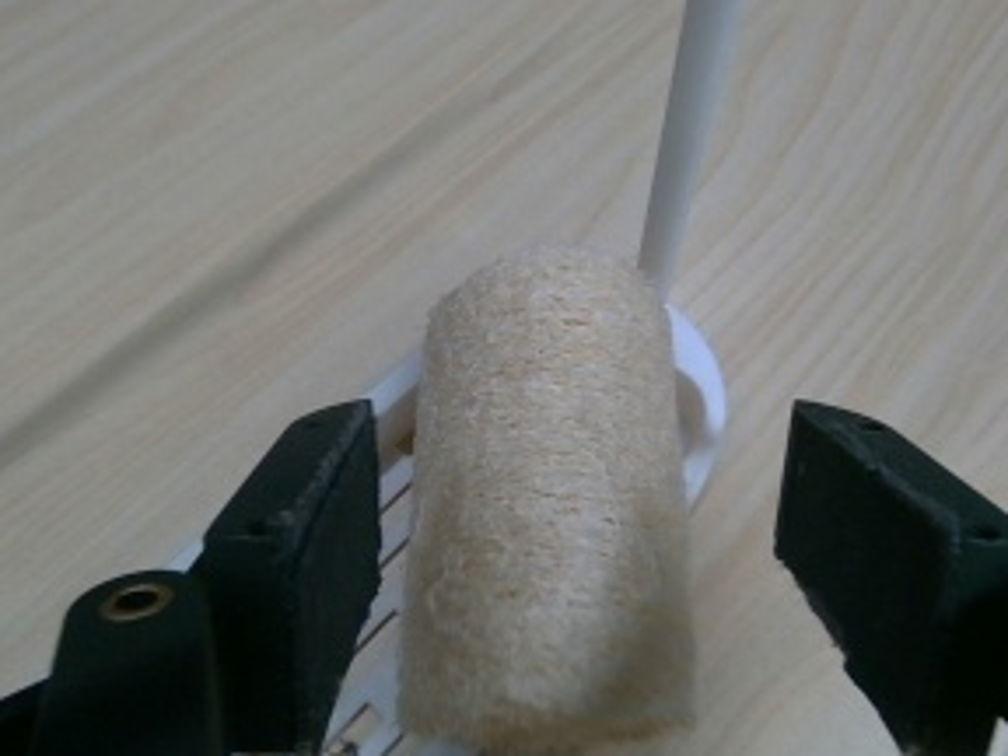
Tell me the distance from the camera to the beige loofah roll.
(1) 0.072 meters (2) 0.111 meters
2

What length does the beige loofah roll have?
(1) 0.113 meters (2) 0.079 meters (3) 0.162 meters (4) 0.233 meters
2

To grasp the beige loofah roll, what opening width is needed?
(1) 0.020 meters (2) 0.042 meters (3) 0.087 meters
2

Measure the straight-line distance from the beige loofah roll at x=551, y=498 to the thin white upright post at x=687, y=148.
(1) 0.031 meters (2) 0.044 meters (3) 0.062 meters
3

